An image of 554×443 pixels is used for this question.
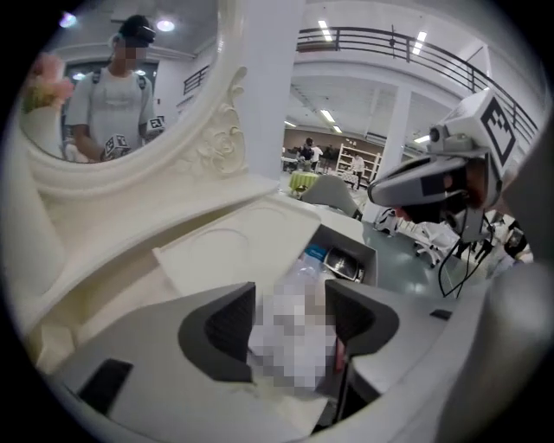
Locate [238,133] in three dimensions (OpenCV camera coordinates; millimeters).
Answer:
(-128, -240, 320)

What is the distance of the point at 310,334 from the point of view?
0.402 feet

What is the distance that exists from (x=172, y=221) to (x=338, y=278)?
0.278 m

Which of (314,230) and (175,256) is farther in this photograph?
(314,230)

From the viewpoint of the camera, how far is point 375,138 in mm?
3534

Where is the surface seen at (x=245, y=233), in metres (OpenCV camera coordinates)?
(-0.056, 0.022, 0.187)

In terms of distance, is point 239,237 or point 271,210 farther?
point 271,210

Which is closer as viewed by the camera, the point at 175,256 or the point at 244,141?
the point at 175,256

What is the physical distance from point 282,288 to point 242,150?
0.375 meters

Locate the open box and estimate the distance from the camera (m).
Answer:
[346,240], 0.236 m

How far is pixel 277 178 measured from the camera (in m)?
0.683

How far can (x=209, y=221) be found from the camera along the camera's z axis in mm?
220

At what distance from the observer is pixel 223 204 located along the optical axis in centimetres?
23.1

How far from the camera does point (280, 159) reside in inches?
25.53

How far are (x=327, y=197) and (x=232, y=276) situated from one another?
3.367 ft

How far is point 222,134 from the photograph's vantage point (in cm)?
27.8

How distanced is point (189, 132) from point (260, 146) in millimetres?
291

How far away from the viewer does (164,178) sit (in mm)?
204
